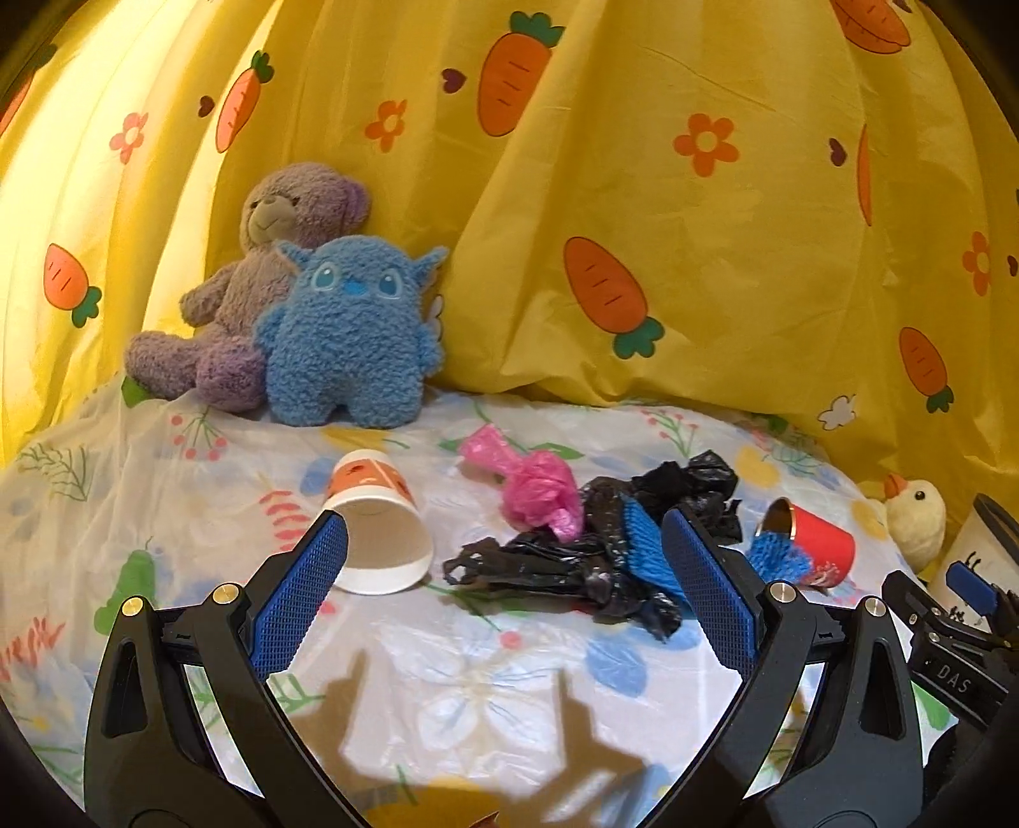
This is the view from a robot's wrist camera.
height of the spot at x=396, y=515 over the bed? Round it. 5 centimetres
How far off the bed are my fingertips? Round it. 11 centimetres
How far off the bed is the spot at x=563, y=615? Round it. 0 centimetres
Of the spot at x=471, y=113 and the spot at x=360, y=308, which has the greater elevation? the spot at x=471, y=113
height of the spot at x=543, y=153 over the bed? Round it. 28 centimetres
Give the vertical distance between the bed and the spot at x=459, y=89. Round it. 36 centimetres
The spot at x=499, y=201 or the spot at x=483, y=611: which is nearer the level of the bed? the spot at x=483, y=611
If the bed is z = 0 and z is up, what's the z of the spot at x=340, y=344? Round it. 8 centimetres
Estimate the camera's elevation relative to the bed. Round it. 20 centimetres
